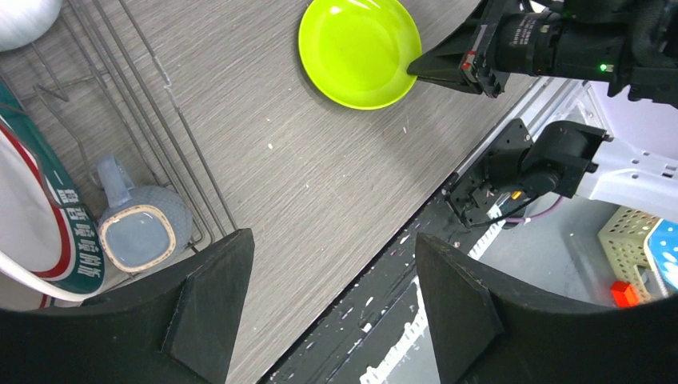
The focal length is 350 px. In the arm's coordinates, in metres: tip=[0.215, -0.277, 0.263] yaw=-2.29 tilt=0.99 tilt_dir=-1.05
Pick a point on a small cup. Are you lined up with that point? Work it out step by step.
Small cup: at (147, 219)
Spot straight below the gripper: (234, 218)
Gap right in the picture ≈ -0.077 m
Gap up in the picture ≈ 0.004 m
Picture right, in the arm's axes = (cos(yaw), sin(yaw)) = (cos(-2.29), sin(-2.29)) = (-0.659, -0.752)
Picture up, in the arm's axes = (-sin(yaw), cos(yaw)) = (0.752, -0.659)
Move = gap right · picture right + gap up · picture up = -0.077 · (-0.659, -0.752) + 0.004 · (0.752, -0.659) = (0.054, 0.055) m
Goal = tip + move = (0.215, -0.277) + (0.054, 0.055) = (0.269, -0.222) m
Length of the move = √(0.054² + 0.055²) = 0.077 m
Lined up (within 0.02 m)? 0.077 ≥ 0.02, so no
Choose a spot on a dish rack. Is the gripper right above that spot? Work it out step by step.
Dish rack: at (116, 70)
Spot straight below the gripper: (234, 218)
Gap right in the picture ≈ -0.112 m
Gap up in the picture ≈ 0.141 m
Picture right, in the arm's axes = (cos(yaw), sin(yaw)) = (cos(-2.29), sin(-2.29)) = (-0.659, -0.752)
Picture up, in the arm's axes = (-sin(yaw), cos(yaw)) = (0.752, -0.659)
Move = gap right · picture right + gap up · picture up = -0.112 · (-0.659, -0.752) + 0.141 · (0.752, -0.659) = (0.180, -0.009) m
Goal = tip + move = (0.215, -0.277) + (0.180, -0.009) = (0.395, -0.286) m
Length of the move = √(0.180² + (-0.009)²) = 0.180 m
Lined up (within 0.02 m)? 0.180 ≥ 0.02, so no
